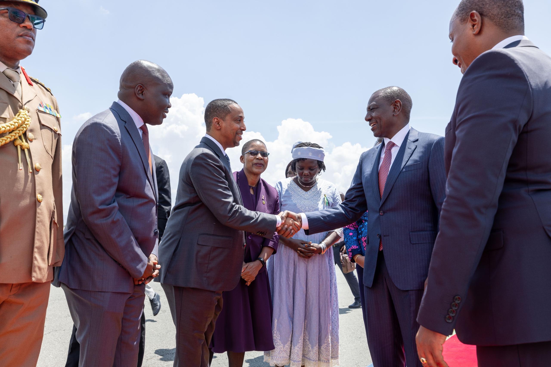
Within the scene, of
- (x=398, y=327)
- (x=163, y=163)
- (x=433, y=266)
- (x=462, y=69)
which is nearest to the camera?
(x=433, y=266)

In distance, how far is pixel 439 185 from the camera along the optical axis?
110 inches

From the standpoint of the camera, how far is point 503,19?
6.00ft

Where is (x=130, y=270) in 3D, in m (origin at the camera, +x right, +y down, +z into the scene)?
(-0.86, 0.52, 2.53)

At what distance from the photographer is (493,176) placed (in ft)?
5.00

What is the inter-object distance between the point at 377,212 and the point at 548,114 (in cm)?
156

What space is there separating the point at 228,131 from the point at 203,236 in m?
0.99

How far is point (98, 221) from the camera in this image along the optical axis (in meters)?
2.43

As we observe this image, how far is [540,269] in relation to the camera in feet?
4.96

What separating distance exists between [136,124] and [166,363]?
2.88 m

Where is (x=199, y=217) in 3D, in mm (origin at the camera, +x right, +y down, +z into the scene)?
(-598, 264, 3338)

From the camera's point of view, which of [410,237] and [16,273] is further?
[410,237]

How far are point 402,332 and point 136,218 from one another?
6.13ft

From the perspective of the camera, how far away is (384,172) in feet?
10.4

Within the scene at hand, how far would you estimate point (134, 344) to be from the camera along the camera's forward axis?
2.68 meters

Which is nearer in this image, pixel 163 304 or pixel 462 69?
pixel 462 69

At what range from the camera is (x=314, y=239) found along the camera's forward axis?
482cm

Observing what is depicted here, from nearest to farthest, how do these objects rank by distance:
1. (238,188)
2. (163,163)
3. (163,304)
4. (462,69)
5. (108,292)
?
1. (462,69)
2. (108,292)
3. (238,188)
4. (163,163)
5. (163,304)

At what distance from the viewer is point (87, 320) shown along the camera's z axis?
2.42m

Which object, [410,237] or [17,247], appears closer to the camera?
[17,247]

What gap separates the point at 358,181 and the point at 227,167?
1.12 meters

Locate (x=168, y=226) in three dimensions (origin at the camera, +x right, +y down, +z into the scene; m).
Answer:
(-0.86, 0.35, 3.42)

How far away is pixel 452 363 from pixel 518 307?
2.60 meters
